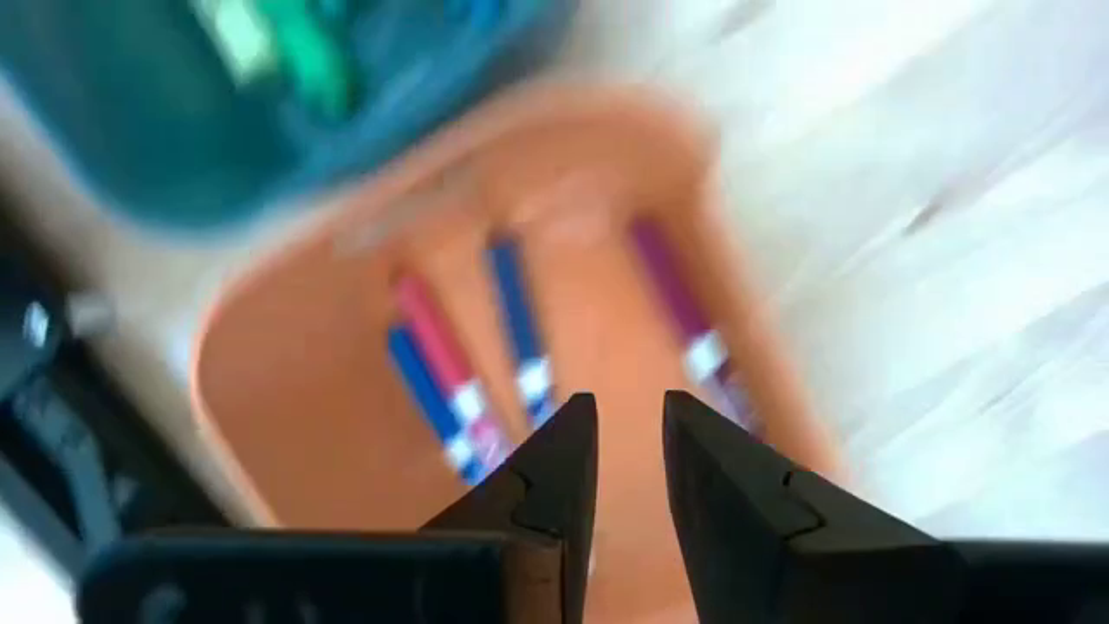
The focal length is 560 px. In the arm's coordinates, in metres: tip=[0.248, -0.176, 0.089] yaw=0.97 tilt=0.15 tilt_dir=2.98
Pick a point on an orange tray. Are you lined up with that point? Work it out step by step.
Orange tray: at (314, 399)
Going straight down, the gripper lands at: (606, 312)
Offset right in the image ≈ -0.097 m
Offset up in the image ≈ -0.024 m
Image right, in the arm's axes = (cos(yaw), sin(yaw)) = (cos(0.97), sin(0.97)) = (0.565, 0.825)
Image up, in the arm's axes = (-sin(yaw), cos(yaw)) = (-0.825, 0.565)
Move = offset right × image right + offset up × image up = -0.097 × (0.565, 0.825) + (-0.024) × (-0.825, 0.565) = (-0.035, -0.094) m
Target = tip + move = (0.248, -0.176) + (-0.035, -0.094) = (0.213, -0.270) m
Distance to move = √((-0.035)² + (-0.094)²) = 0.100 m
Lined up (within 0.02 m)? 0.100 ≥ 0.02, so no
